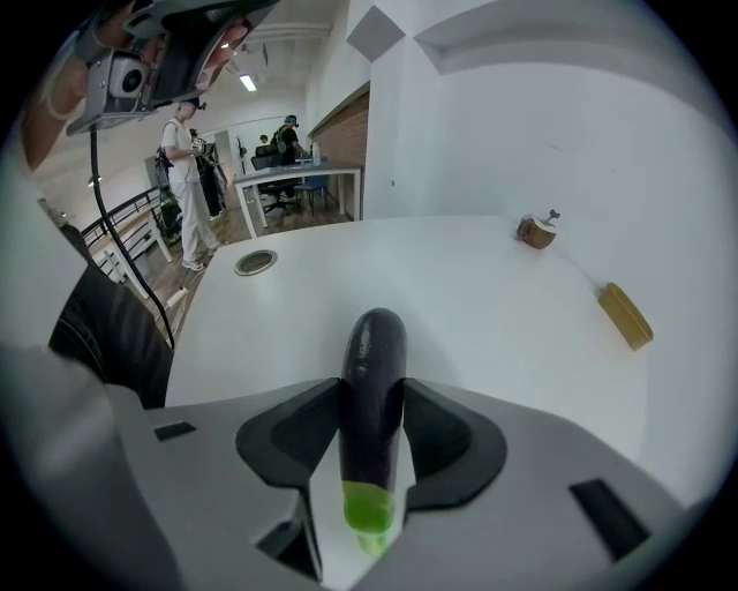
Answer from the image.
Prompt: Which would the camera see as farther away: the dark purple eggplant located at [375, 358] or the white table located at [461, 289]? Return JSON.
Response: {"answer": "white table"}

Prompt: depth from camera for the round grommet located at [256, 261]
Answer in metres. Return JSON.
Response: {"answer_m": 0.243}

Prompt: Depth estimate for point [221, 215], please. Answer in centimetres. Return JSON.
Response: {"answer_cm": 302.8}

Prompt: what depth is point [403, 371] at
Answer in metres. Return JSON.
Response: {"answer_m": 0.113}

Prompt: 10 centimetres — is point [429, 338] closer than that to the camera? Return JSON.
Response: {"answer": false}

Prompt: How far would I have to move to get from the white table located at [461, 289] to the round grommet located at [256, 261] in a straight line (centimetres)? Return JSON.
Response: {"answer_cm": 30.8}

